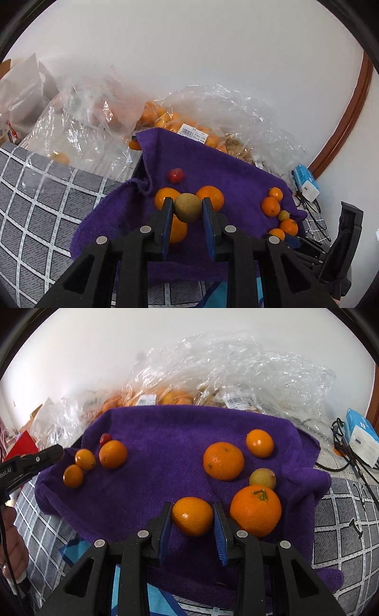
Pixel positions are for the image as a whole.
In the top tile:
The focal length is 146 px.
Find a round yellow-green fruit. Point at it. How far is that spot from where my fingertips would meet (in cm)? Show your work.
Where the fingertips would meet: pixel (187, 202), depth ≈ 13.1 cm
Round yellow-green fruit: pixel (188, 207), depth ≈ 10.3 cm
Forward = object depth - fingertip depth = 10.3 - 13.1 = -2.8 cm
Right of the fingertips ≈ 0.1 cm
Down from the fingertips ≈ -0.3 cm
Distance = √(forward² + right² + down²) = √((-2.8)² + 0.1² + (-0.3)²) = 2.8 cm
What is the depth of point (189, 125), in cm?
29.7
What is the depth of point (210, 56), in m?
0.275
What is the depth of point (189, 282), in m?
0.118
